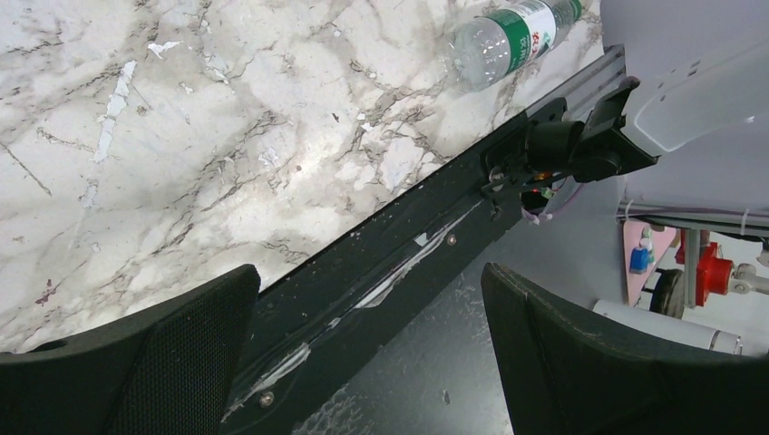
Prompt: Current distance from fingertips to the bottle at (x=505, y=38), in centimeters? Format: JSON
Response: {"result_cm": 30.0}

